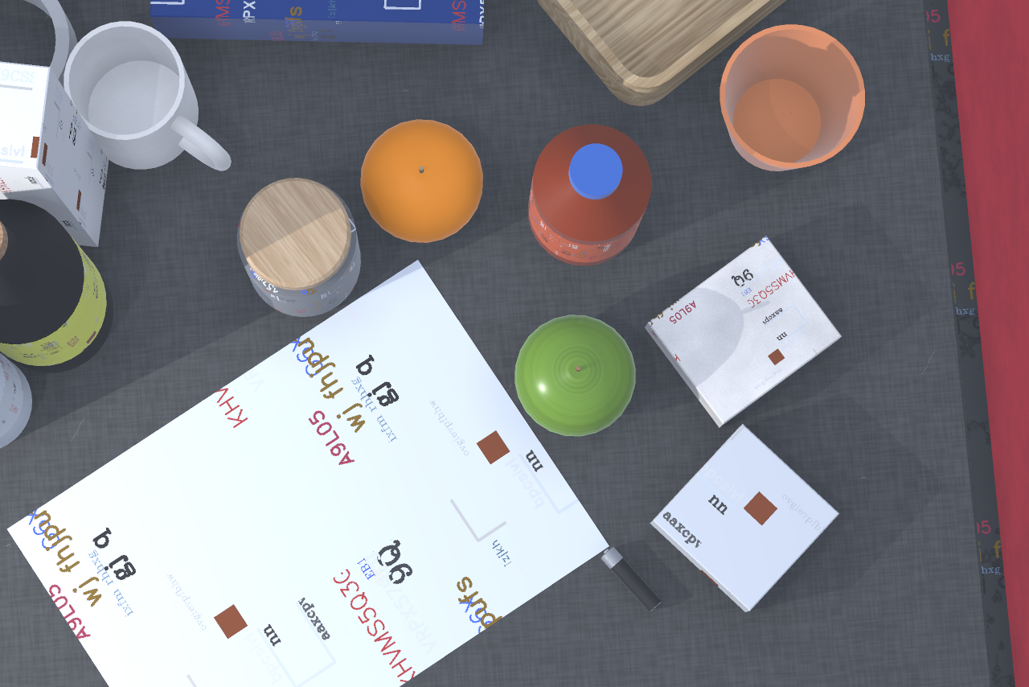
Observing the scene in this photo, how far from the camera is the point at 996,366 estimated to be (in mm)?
2579

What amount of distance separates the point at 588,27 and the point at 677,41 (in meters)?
0.079

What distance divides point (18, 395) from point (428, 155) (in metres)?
0.279

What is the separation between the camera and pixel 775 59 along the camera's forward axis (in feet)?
5.885

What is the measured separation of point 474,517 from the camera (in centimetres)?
179.5

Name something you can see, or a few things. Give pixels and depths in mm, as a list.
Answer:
- mug (136, 96): 1816 mm
- battery (631, 579): 1783 mm

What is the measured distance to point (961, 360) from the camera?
8.654 feet

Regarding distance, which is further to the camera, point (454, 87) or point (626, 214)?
point (454, 87)

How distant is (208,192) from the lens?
5.952ft

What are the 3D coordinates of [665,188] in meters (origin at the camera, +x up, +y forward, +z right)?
(0.095, 1.821, 0.093)

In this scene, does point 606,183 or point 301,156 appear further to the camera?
point 301,156

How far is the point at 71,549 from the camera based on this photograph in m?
1.787

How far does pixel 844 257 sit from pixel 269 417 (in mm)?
365

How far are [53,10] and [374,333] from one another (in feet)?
0.896

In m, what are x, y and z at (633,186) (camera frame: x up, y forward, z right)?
(0.090, 1.705, 0.068)

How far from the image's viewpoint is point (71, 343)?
1.715m

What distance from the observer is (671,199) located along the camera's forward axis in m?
1.821
